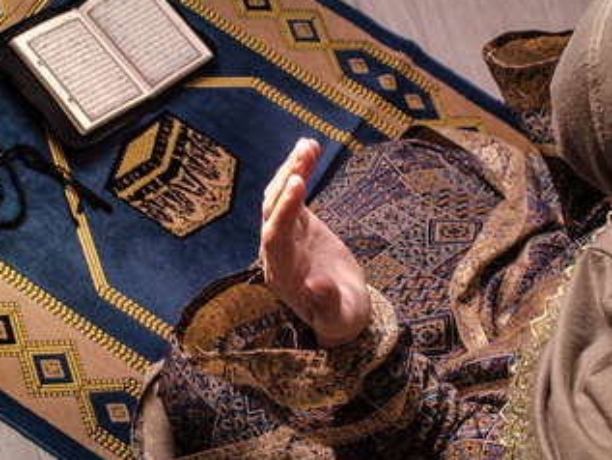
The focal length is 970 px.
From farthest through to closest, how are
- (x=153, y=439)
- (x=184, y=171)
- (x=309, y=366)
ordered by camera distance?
(x=184, y=171), (x=153, y=439), (x=309, y=366)

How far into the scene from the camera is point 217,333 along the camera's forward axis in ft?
4.47

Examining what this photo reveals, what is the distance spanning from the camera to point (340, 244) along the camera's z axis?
1.19 m

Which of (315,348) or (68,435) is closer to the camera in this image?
(315,348)

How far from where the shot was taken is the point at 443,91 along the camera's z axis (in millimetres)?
1981

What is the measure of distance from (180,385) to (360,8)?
0.98 m

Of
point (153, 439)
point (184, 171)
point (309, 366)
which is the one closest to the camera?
point (309, 366)

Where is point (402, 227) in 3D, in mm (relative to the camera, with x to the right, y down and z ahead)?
(145, -5, 1447)

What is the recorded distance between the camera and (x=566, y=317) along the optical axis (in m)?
1.09

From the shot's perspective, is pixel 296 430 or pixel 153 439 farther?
pixel 153 439

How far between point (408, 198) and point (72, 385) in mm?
646

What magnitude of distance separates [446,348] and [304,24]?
2.91 feet

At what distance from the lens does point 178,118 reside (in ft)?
6.01

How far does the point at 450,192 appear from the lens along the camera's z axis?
4.94 feet

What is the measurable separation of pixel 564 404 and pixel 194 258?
2.91 ft

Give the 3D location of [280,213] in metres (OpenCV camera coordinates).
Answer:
(-0.03, -0.02, 1.02)

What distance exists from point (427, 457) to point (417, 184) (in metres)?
0.50

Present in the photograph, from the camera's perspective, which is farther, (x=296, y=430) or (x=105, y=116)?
(x=105, y=116)

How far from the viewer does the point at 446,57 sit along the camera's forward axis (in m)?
2.02

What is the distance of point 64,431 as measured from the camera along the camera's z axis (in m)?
1.61

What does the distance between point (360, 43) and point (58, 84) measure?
61cm

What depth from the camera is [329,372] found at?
1.13 metres

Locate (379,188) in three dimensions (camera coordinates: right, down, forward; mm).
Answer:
(116, -66, 1528)
